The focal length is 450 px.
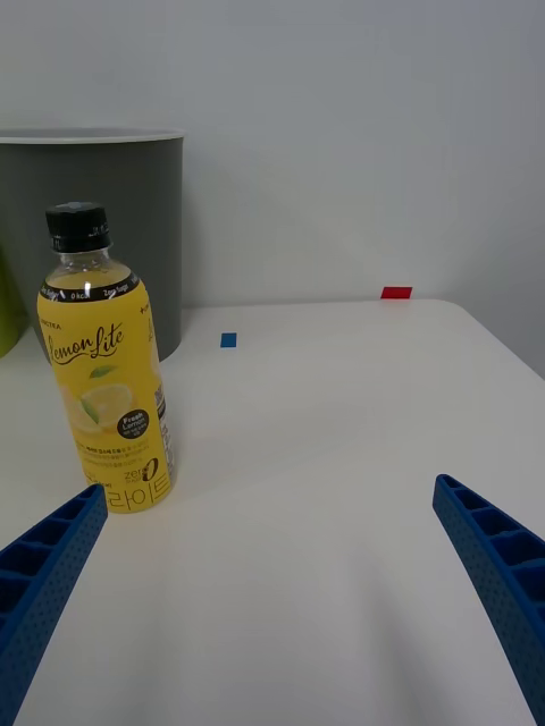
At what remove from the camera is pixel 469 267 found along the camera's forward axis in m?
0.63

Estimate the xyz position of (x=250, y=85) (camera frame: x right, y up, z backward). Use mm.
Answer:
(-19, 313, -492)

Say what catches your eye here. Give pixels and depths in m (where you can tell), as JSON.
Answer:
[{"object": "bottle", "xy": [101, 386], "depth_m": 0.257}, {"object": "gray bin", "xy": [112, 228]}]

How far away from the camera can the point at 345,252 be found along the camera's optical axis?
0.61 meters

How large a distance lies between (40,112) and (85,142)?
0.22 m

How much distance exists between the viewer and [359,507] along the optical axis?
1.051ft

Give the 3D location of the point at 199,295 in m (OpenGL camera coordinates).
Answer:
(-0.096, 0.099, -0.626)

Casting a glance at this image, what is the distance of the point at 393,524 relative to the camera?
30.7 centimetres

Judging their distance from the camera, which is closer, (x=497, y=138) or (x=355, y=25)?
(x=355, y=25)

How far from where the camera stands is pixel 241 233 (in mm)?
583

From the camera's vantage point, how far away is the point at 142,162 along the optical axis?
37.4cm

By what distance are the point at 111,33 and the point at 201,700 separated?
579 mm

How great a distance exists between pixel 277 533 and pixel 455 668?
124 millimetres

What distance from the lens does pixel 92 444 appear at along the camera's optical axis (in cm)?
27.9

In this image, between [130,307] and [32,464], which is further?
[32,464]

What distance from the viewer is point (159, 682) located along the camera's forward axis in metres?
0.22

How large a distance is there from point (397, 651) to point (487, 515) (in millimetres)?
163

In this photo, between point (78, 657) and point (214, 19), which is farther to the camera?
point (214, 19)
